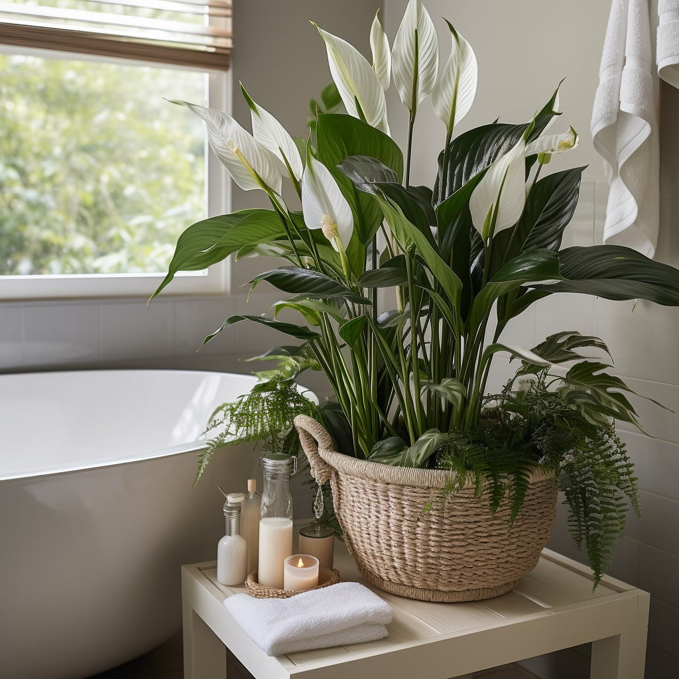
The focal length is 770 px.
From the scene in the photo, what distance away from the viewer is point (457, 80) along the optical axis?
4.12 ft

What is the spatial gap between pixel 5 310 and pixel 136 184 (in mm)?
747

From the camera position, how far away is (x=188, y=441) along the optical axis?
98.1 inches

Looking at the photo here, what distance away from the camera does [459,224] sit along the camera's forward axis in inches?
48.6

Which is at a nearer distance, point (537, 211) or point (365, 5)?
point (537, 211)

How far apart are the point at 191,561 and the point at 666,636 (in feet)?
3.73

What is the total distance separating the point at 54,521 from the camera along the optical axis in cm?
154

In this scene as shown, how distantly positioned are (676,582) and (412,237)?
120 cm

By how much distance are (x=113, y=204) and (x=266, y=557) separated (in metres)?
1.92

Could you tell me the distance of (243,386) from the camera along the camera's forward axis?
8.04 feet

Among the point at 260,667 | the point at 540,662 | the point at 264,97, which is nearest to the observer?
the point at 260,667

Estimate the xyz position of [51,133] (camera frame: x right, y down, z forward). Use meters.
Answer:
(-1.04, -0.74, 2.78)

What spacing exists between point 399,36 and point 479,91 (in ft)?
4.12

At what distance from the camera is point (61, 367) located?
8.57ft

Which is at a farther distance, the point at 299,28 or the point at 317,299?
the point at 299,28

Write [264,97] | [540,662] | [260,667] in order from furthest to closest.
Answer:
[264,97]
[540,662]
[260,667]

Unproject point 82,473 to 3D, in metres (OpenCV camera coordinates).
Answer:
(-0.51, 0.27, 1.53)

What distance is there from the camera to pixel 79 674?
1.74m

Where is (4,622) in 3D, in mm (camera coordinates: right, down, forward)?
(-679, 574, 1562)

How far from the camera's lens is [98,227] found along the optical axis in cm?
291

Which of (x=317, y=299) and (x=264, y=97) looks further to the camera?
(x=264, y=97)

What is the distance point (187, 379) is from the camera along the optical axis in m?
2.56

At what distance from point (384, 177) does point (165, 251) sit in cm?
194
